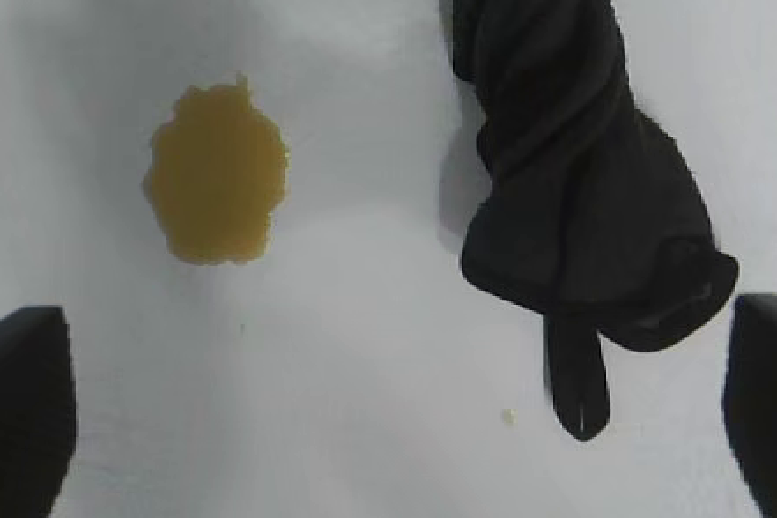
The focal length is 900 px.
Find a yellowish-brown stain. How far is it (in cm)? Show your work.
Position in the image: (217, 173)
Edge pixels: (217, 85), (217, 263)
Size in pixels = 263 − 85 = 178 px
Actual size ≈ 5.8 cm
Depth = focal length × actual size / size in pixels = 900 × 5.8 / 178 = 29.3 cm
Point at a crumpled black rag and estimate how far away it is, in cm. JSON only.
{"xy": [561, 155], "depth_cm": 23.5}
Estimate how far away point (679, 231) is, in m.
0.238
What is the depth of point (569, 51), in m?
0.237
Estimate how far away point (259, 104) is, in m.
0.287
